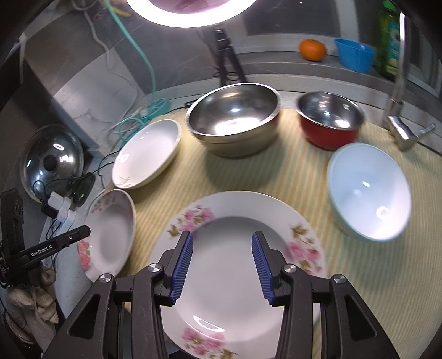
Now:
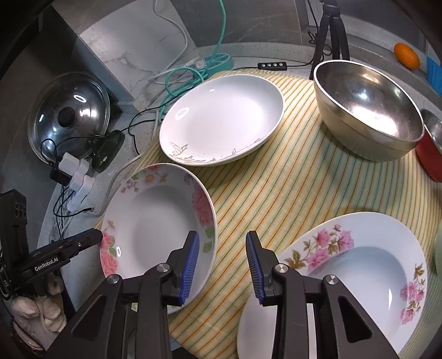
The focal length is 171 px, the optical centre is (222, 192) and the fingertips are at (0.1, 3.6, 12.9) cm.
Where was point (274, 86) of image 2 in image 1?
[176, 124]
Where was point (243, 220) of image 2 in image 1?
[156, 216]
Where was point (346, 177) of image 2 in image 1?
[222, 174]
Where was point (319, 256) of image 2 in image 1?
[189, 227]
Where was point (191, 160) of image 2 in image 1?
[129, 185]
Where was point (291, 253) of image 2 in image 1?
[170, 226]
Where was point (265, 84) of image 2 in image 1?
[173, 124]
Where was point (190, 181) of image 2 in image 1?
[125, 197]
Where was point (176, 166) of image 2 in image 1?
[119, 190]
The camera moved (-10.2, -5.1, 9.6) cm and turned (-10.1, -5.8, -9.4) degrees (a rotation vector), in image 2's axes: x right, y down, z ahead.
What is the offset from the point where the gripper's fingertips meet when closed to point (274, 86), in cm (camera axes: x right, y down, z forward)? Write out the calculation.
Match in image 1: (176, 124)
Lens distortion: too large to triangulate
Estimated depth ≈ 19.2 cm
Right of the camera ≈ 7.1 cm
Down from the camera ≈ -14.4 cm
Offset = (right, down, depth) − fingertips = (7.1, -14.4, 19.2) − (0.1, 3.6, 12.9) = (7.0, -18.0, 6.3) cm
Between the fingers? no
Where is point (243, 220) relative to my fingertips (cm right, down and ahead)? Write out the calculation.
Match in image 1: (156, 216)
Lens distortion: too large to triangulate
Estimated depth ≈ 17.2 cm
Right of the camera = (x − centre x) × depth ÷ focal length = (243 − 222) × 17.2 ÷ 171 = 2.1 cm
Down from the camera = (y − centre y) × depth ÷ focal length = (220 − 192) × 17.2 ÷ 171 = 2.8 cm
Offset = (right, down, depth) − fingertips = (2.1, 2.8, 17.2) − (0.1, 3.6, 12.9) = (2.0, -0.8, 4.3) cm
Between the fingers? no
